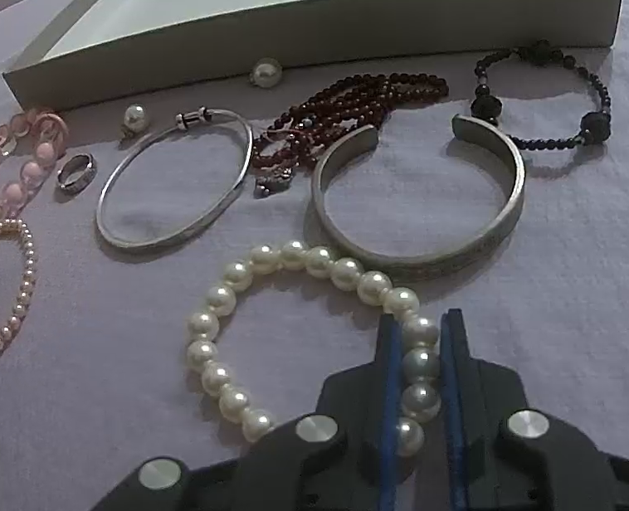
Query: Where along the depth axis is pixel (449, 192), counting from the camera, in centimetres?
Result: Pixel (449, 192) sits about 15.3 cm away.
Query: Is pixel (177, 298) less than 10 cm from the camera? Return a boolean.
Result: false
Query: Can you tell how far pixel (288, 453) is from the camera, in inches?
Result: I'd say 2.8 in.
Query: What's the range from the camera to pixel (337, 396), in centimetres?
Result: Maybe 8.9 cm.
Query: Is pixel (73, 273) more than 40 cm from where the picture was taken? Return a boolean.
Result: false
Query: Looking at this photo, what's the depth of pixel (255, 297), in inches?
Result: 5.9 in from the camera.
